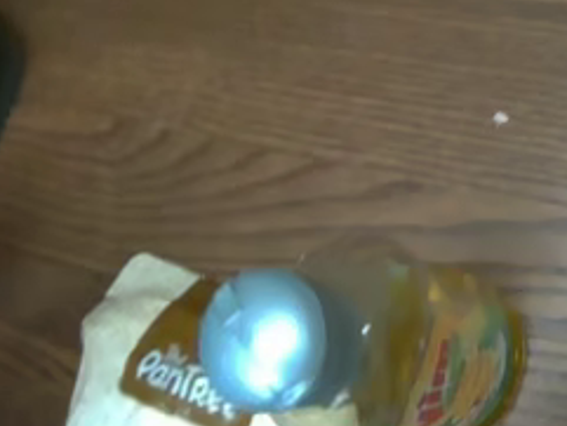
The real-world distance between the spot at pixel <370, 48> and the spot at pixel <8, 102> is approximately 0.23 m.
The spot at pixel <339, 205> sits 0.35 m from the camera.
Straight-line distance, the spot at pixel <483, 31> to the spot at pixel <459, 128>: 0.05 m.
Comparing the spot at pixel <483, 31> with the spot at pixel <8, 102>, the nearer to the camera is the spot at pixel <483, 31>.
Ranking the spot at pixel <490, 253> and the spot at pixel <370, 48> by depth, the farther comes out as the spot at pixel <370, 48>.
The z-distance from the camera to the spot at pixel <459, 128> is 0.33 m.
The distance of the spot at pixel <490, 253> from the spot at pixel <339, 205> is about 0.07 m.
